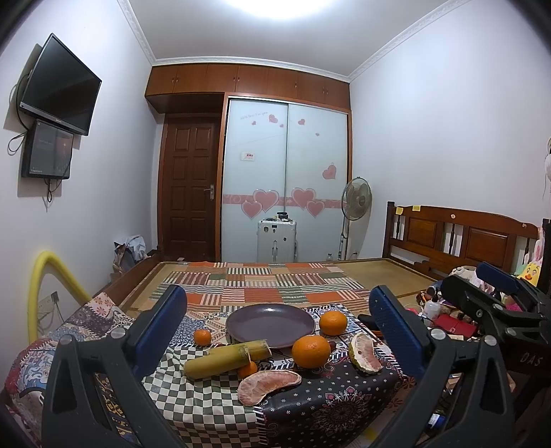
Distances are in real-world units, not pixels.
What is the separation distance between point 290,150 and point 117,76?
2.005 m

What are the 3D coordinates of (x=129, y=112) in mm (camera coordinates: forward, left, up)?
(1677, 1514, 1157)

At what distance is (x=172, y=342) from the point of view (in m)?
0.369

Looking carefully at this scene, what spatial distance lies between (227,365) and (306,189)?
227.9 centimetres

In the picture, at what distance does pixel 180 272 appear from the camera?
128.2cm

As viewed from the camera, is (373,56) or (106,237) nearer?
(106,237)

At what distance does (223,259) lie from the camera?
235.8 centimetres

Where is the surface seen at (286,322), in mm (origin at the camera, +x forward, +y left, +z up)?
(472, -25, -229)

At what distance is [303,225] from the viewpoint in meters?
2.463

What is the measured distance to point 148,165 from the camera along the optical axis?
2479mm

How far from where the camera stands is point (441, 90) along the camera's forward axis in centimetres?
101.8

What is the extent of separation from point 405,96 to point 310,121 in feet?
3.861

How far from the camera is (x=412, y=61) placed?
120.8 centimetres

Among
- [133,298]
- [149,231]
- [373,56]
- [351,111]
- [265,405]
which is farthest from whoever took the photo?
[149,231]

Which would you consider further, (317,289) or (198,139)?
(198,139)

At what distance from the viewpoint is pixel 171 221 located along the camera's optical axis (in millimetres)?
2759

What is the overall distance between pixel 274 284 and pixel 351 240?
1.372 meters

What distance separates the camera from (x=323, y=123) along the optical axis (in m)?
2.381

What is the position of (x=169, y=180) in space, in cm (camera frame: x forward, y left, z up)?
(269.8, 144.7, 59.1)

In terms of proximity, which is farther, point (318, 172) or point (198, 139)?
point (198, 139)

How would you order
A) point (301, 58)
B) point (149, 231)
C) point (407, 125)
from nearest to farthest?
point (407, 125) < point (301, 58) < point (149, 231)

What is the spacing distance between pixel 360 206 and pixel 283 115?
4.405 feet

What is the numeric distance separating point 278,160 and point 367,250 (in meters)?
1.367
